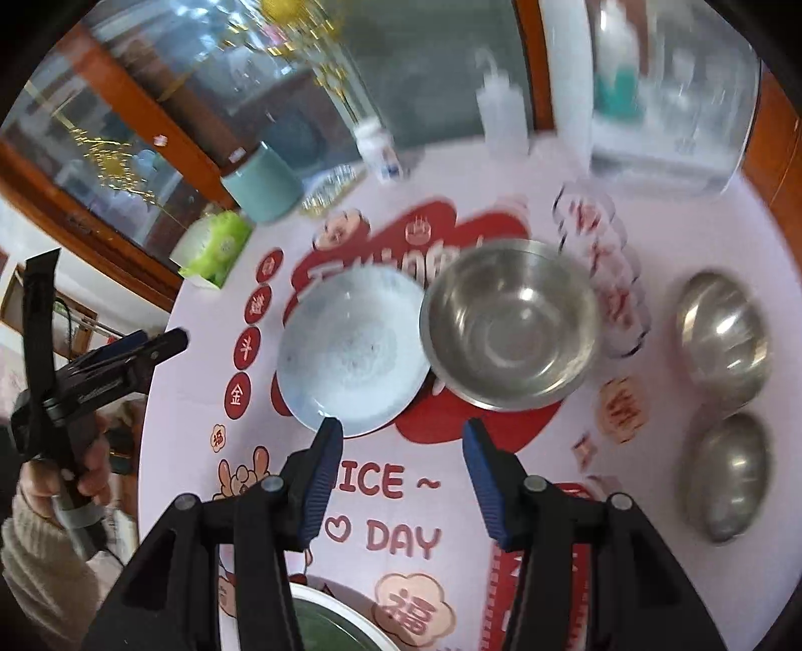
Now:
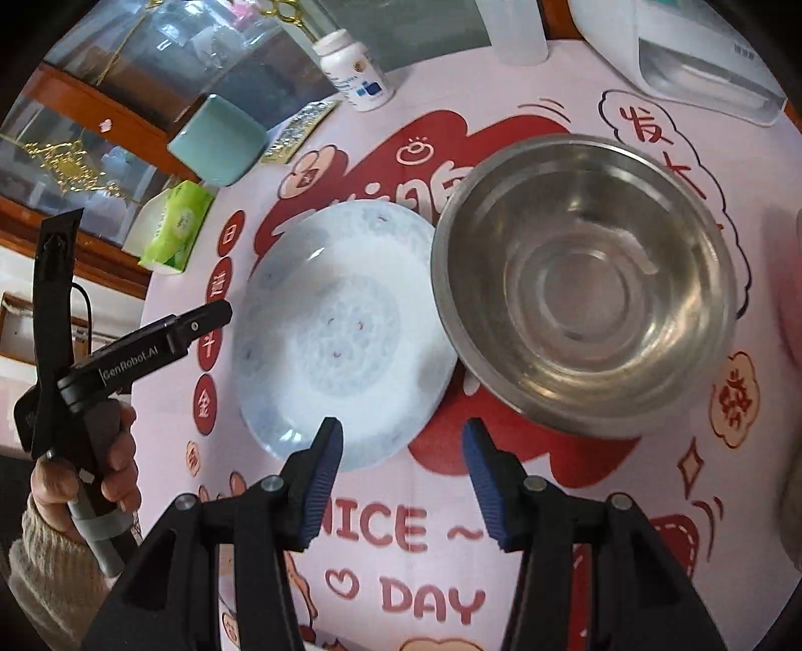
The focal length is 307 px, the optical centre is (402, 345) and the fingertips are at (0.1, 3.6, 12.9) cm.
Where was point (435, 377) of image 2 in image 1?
[415, 380]
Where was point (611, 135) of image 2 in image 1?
[552, 232]
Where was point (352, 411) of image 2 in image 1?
[360, 399]
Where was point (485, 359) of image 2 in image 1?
[448, 372]
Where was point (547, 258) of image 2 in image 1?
[492, 316]
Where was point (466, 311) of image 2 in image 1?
[438, 344]
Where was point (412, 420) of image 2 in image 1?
[398, 405]
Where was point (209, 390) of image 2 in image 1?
[243, 384]
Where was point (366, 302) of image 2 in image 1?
[377, 333]
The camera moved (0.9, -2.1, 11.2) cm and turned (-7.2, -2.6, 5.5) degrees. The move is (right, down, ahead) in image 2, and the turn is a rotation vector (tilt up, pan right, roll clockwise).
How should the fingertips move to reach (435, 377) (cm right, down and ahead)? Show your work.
Match in image 1: (415, 380)
Lens distortion: small
Without the rotation = (415, 380) rotated by (7.2, 2.6, -5.5) degrees = (430, 339)
Disparity in y = 339 - 377 = -38 px
Pixels from centre = 339 - 345 = -6 px
Depth = (focal length * move down - pixels from centre * move ahead) / disparity = (307 * (-2.1) - (-6) * 11.2) / (-38) = (-644.7 - (-67.2)) / (-38) = -577.5 / (-38) = 15.2 cm
Right of the camera = (x - centre x) * depth / focal length = (435 - 402) * 15.2 / 307 = 1.6 cm
Down from the camera = (y - centre y) * depth / focal length = (377 - 345) * 15.2 / 307 = 1.6 cm
Offset = (right, down, depth) - fingertips = (1.6, 1.6, 15.2) - (0.1, 3.6, 12.9) = (1.5, -2.0, 2.3) cm
Would the fingertips close on that exact spot? no
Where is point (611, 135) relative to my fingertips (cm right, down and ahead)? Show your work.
Match in image 1: (552, 232)
Lens distortion: too large to triangulate
Depth ~ 15.3 cm
Right of the camera ~ 16.1 cm
Down from the camera ~ -16.2 cm
Offset = (right, down, depth) - fingertips = (16.1, -16.2, 15.3) - (0.1, 3.6, 12.9) = (16.0, -19.8, 2.4) cm
Would the fingertips close on that exact spot? no
